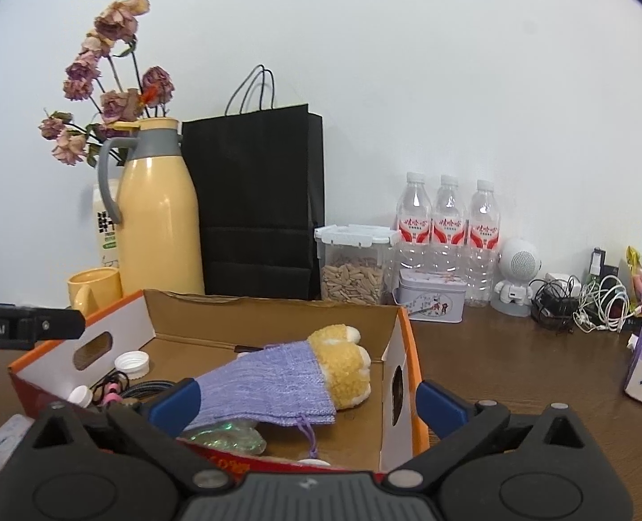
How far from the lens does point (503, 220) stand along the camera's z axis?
55.7cm

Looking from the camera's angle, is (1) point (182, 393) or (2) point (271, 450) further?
(2) point (271, 450)

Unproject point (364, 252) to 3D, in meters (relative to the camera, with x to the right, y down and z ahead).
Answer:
(0.063, -0.013, 0.487)

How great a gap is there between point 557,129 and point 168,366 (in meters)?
0.760

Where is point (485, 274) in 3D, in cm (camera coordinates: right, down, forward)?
(28.8, 1.7, 53.3)

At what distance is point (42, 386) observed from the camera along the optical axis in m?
0.210

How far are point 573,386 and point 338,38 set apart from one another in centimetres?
68.6

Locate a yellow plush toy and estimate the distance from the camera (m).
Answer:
(345, 365), 0.262 m

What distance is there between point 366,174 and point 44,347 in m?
0.558

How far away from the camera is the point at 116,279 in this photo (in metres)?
0.461

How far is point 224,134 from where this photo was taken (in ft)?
1.743

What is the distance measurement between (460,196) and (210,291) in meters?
0.485

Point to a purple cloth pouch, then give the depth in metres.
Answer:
[271,390], 0.218 metres

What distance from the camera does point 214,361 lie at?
0.355m

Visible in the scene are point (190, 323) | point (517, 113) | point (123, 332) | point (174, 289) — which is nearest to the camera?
point (123, 332)

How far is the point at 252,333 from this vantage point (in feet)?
1.245

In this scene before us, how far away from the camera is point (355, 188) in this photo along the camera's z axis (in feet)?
1.993

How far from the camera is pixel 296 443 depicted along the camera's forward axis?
0.232 metres

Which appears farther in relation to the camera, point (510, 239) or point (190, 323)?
point (510, 239)
